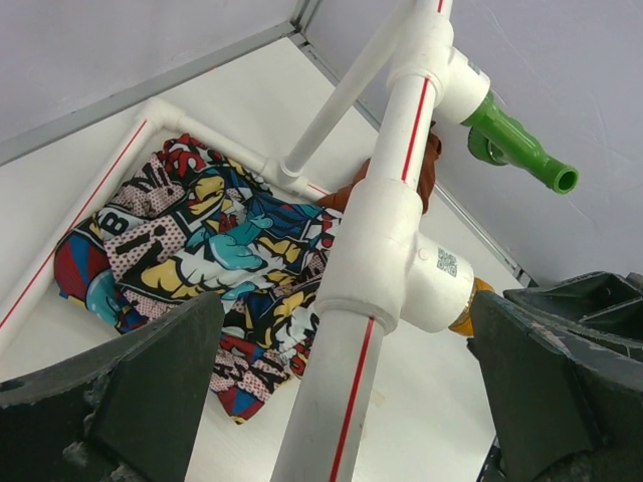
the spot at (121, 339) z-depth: 104mm
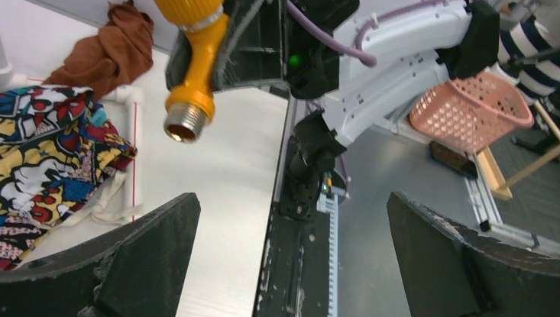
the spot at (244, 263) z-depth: 506mm
